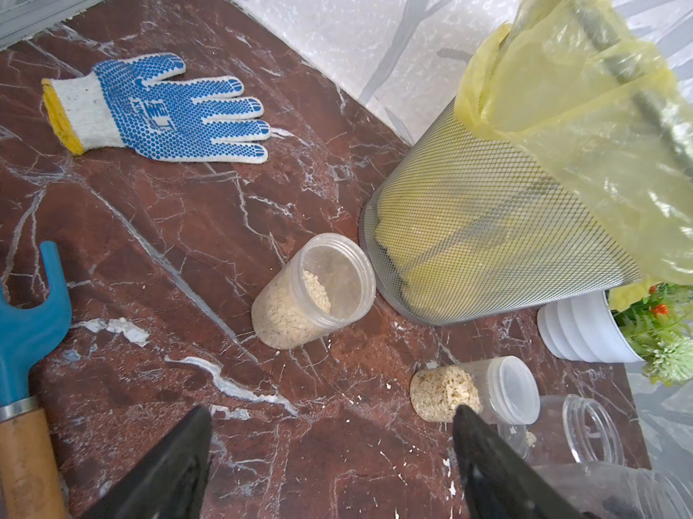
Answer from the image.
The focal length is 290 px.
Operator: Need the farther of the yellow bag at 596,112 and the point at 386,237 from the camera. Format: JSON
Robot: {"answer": "point at 386,237"}
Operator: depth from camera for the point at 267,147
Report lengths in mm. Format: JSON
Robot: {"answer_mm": 377}
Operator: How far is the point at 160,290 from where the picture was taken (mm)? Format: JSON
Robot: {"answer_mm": 253}
